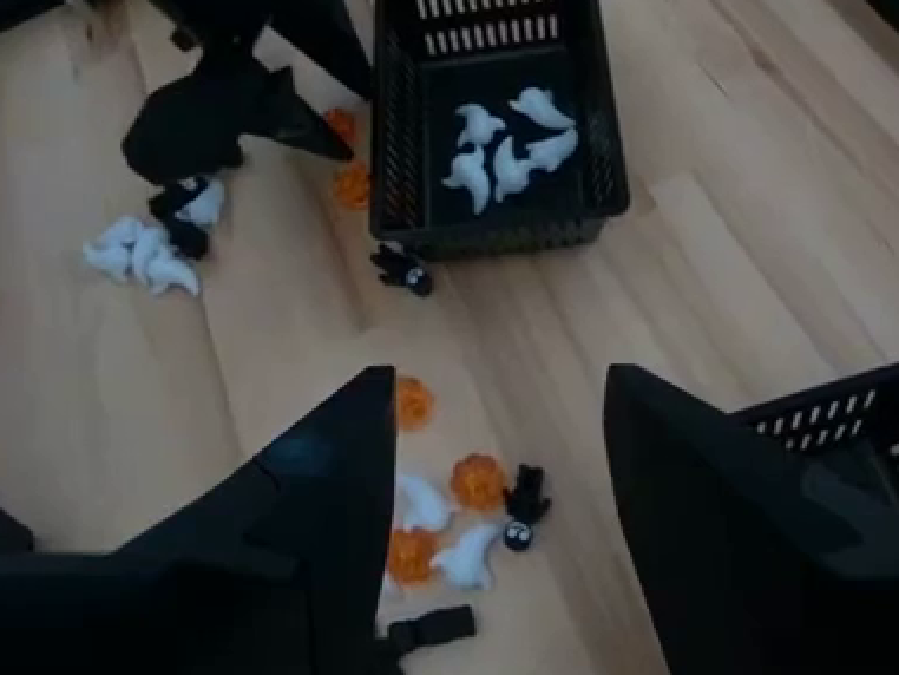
The white ghost at (x=461, y=558) — how far ahead of the fingertips along the approach axis (cm)? Say it as you would aloud. -> Fifteen centimetres
vertical offset, wrist-cam image, gripper line to the white ghost at (x=461, y=558)
I need it in cm. Say it as you would aloud. -> Down by seventeen centimetres
